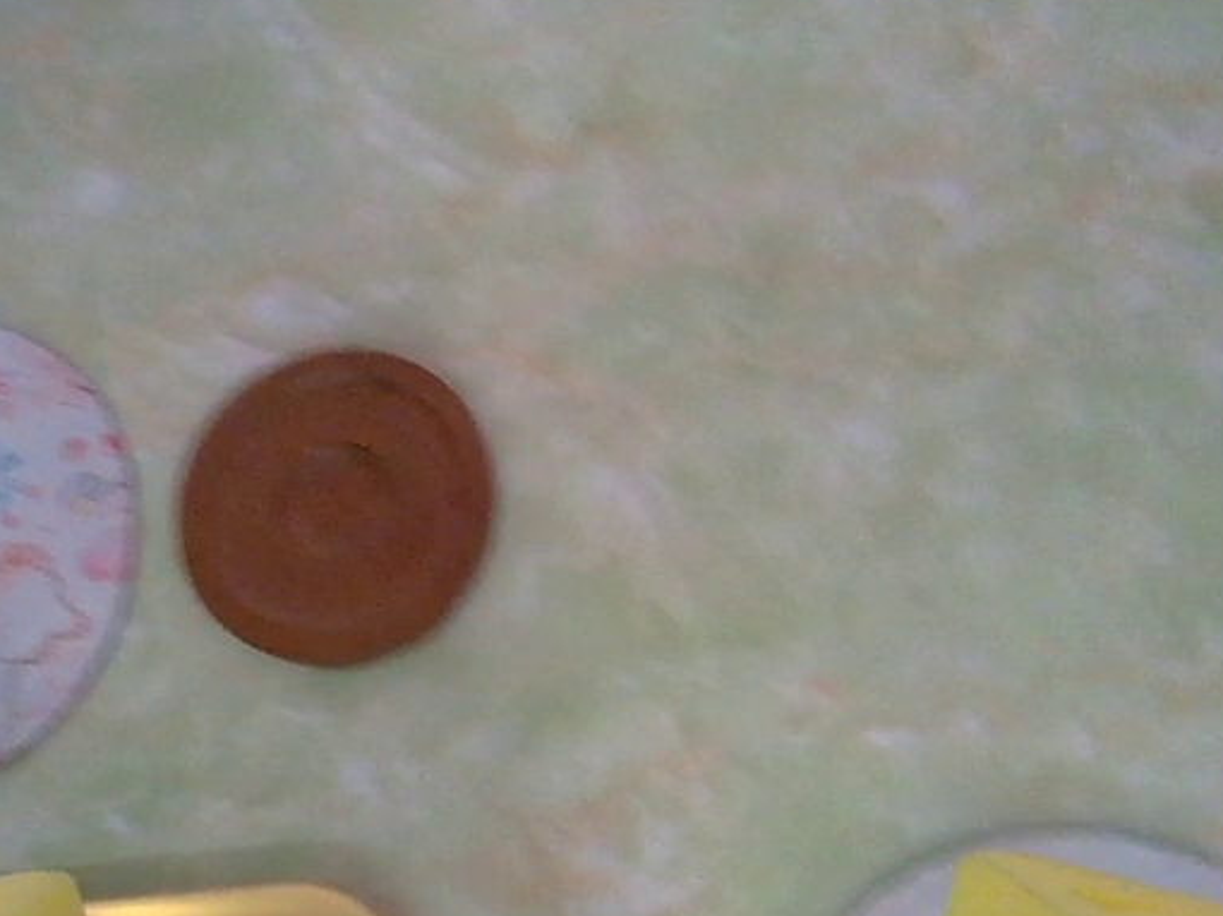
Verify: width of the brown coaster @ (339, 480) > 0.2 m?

No.

